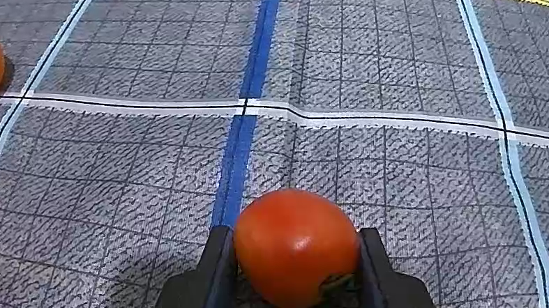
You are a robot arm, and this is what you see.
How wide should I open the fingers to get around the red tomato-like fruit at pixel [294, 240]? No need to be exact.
3 centimetres.
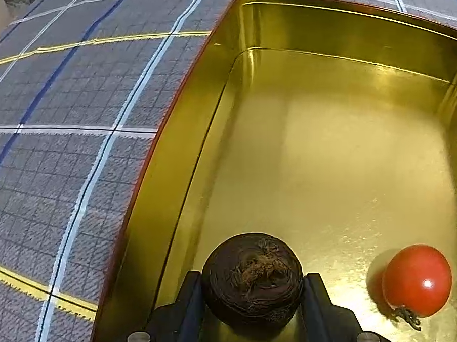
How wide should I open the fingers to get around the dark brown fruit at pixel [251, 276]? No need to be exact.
4 centimetres.
